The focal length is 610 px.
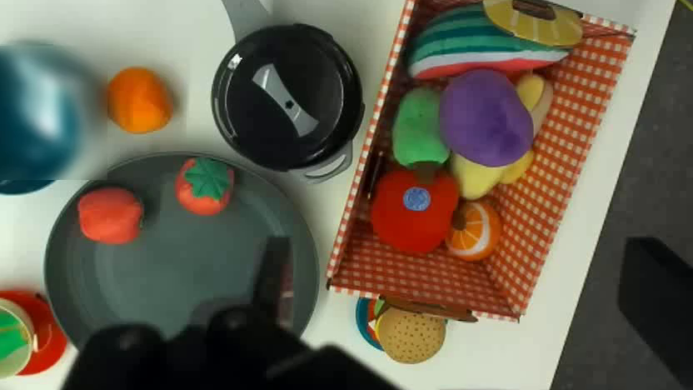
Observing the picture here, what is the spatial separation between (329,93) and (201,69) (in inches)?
5.42

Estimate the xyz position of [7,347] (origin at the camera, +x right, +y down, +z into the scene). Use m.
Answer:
(-0.315, 0.142, 0.566)

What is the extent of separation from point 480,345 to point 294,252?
0.800 ft

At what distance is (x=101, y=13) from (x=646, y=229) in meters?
1.429

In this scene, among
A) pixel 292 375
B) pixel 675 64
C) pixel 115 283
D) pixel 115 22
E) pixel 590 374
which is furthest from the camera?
pixel 590 374

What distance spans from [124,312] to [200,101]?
0.740 ft

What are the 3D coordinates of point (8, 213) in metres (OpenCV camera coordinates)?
(-0.316, 0.017, 0.568)

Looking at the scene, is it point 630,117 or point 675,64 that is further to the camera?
point 675,64

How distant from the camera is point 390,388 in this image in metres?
0.091

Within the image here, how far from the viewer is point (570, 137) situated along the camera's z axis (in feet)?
1.675

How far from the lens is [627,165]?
4.853 feet

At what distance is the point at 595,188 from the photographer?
628mm

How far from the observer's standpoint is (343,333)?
2.141 feet

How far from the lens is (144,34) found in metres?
0.524

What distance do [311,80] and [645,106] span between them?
3.980 ft

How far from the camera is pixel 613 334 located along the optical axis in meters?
1.650

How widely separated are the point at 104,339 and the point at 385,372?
602 mm

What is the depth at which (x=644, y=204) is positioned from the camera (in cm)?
152.1

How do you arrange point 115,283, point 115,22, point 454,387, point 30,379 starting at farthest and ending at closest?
point 454,387
point 30,379
point 115,283
point 115,22

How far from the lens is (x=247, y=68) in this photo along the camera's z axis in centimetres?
45.2

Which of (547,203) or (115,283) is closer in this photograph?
(547,203)

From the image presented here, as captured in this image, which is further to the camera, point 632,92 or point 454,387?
point 454,387

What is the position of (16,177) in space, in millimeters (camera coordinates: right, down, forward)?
(-274, -14, 503)
